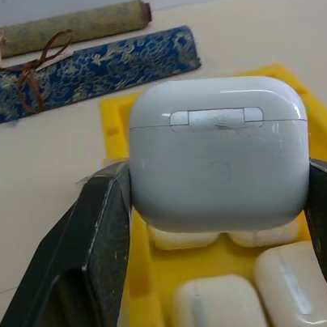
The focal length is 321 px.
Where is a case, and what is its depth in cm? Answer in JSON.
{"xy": [217, 150], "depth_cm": 8.7}
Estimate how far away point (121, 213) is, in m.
0.088
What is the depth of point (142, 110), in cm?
9.2
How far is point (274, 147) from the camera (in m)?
0.086
